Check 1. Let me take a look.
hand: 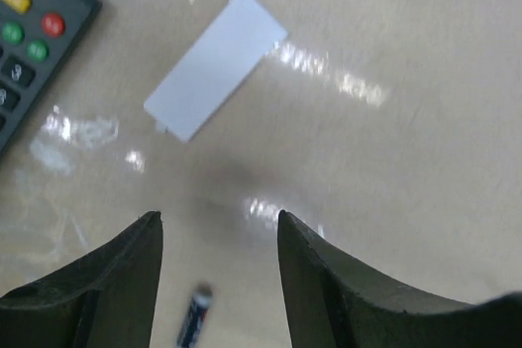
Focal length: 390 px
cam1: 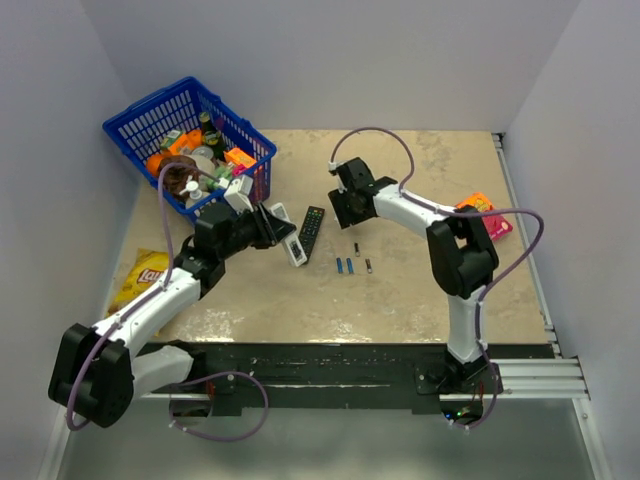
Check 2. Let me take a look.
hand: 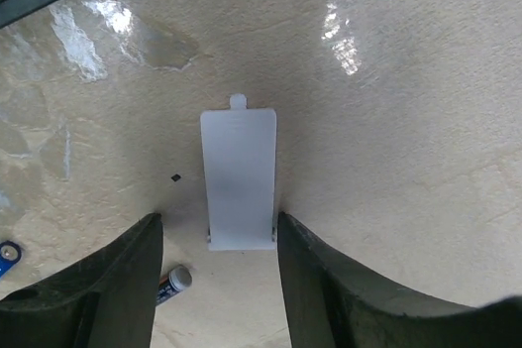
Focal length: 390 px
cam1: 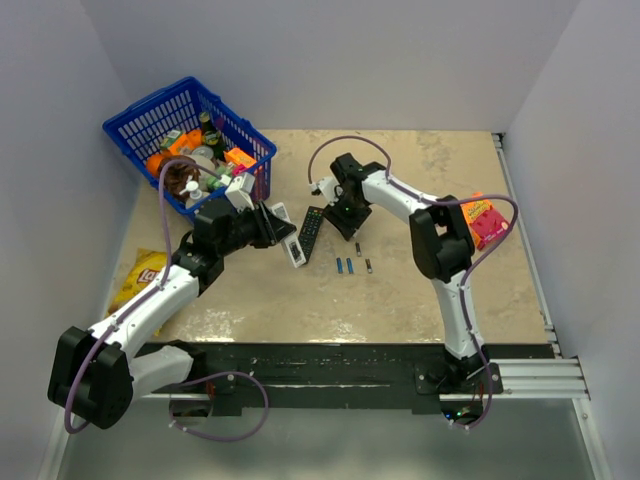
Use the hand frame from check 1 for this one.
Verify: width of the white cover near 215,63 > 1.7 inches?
No.
